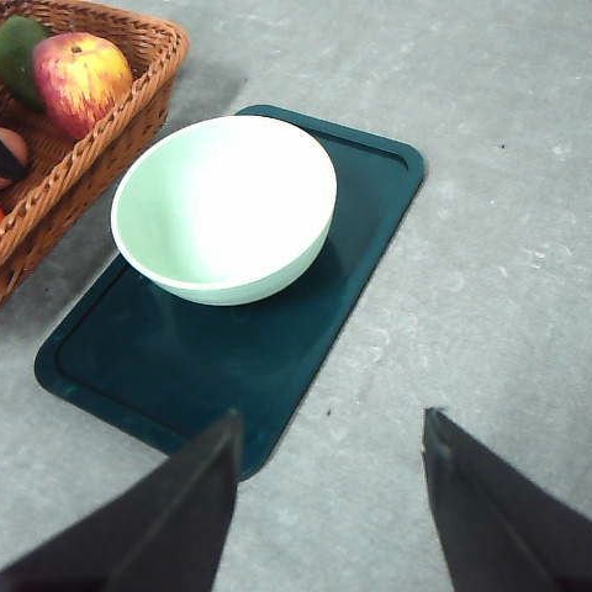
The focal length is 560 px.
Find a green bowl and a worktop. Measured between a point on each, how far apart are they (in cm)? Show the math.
Green bowl: at (223, 205), depth ≈ 38.2 cm
Worktop: at (566, 247), depth ≈ 36.3 cm
Gap across the image ≈ 22.8 cm
Depth gap = 38.2 − 36.3 = 1.9 cm
Distance = √(gap across the image² + depth gap²) = √(22.8² + 1.9²) = 22.9 cm
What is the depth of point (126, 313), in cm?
36.4
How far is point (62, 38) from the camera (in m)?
0.390
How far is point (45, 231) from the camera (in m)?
0.380
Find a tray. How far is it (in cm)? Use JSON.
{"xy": [221, 369], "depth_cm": 33.6}
